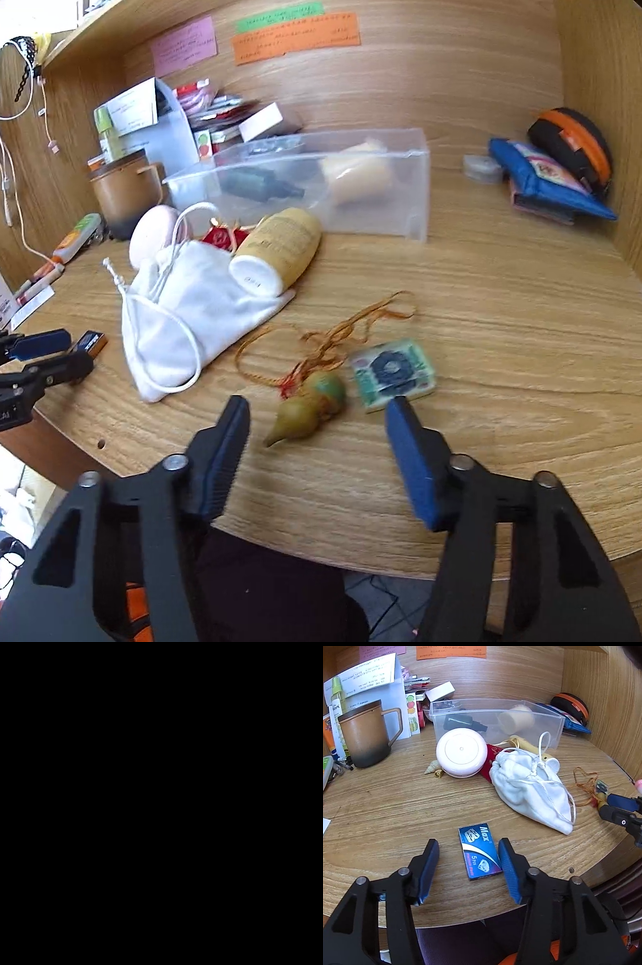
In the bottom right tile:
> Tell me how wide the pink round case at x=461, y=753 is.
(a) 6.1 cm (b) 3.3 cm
a
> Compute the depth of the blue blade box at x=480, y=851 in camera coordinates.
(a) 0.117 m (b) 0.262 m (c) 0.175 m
a
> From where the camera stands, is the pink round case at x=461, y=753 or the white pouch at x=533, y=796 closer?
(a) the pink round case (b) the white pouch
b
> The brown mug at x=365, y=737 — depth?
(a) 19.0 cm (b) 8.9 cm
a
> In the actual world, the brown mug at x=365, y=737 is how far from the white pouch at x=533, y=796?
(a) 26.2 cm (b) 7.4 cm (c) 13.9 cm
a
